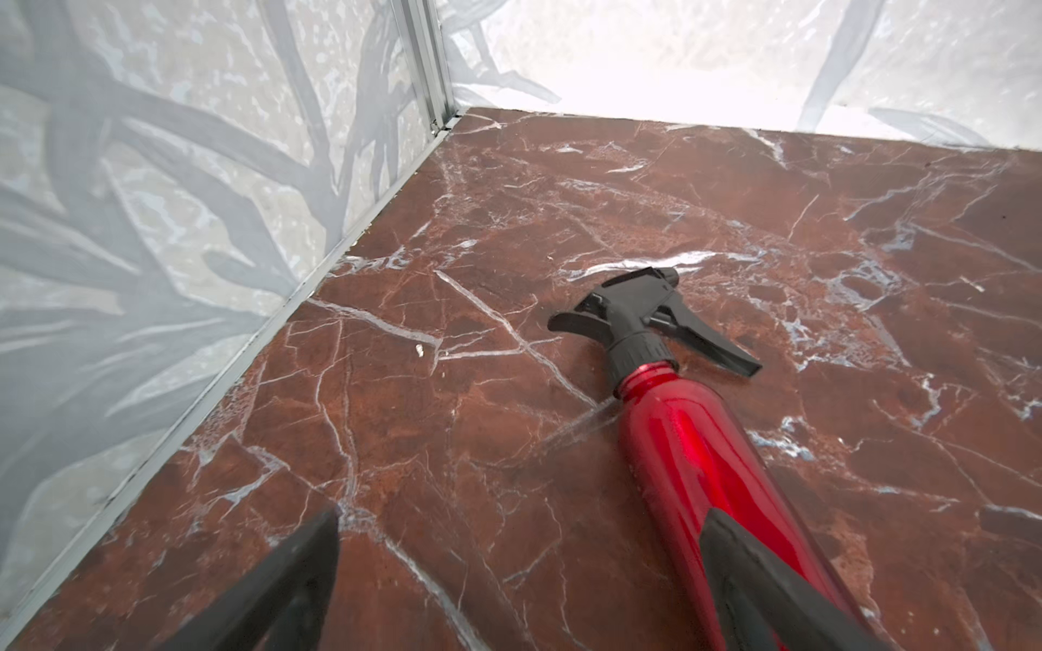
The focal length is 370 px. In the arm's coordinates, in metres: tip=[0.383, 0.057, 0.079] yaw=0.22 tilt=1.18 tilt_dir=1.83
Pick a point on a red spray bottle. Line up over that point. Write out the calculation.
Red spray bottle: pixel (704, 451)
Spot straight below the gripper: (533, 580)
Error right in the picture ≈ 0.064 m
Error up in the picture ≈ 0.029 m
Picture right, in the arm's axes = (cos(yaw), sin(yaw)) = (cos(0.22), sin(0.22)) = (0.976, 0.218)
Picture up, in the arm's axes = (-sin(yaw), cos(yaw)) = (-0.218, 0.976)
Move = error right × picture right + error up × picture up = 0.064 × (0.976, 0.218) + 0.029 × (-0.218, 0.976) = (0.056, 0.042) m
New position = tip + move = (0.383, 0.057) + (0.056, 0.042) = (0.439, 0.099) m
Distance to move = √(0.056² + 0.042²) = 0.070 m
Already lined up (within 0.02 m)? 0.070 ≥ 0.02, so no
